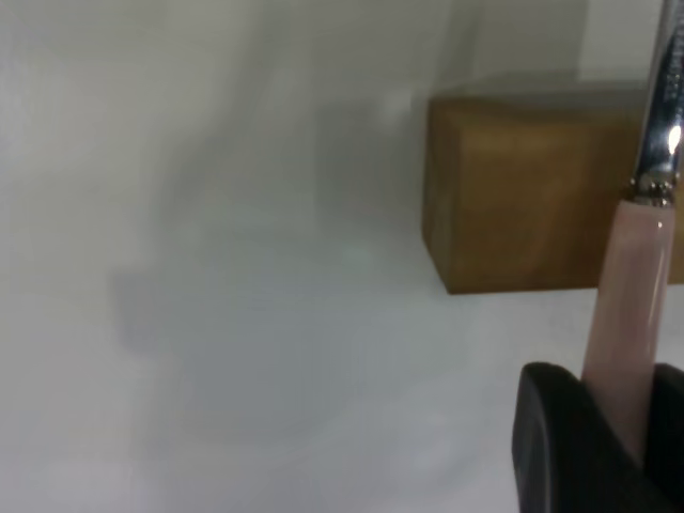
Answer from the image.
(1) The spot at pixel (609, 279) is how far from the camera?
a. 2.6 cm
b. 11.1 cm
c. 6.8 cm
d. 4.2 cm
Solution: b
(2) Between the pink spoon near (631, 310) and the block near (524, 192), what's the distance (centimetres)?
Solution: 2.6 cm.
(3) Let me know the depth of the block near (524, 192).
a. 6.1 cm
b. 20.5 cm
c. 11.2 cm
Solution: c
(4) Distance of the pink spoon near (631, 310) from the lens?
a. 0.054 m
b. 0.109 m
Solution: b
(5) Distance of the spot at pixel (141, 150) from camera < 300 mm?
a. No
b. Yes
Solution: b
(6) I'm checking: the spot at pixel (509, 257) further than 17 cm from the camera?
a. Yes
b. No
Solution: b
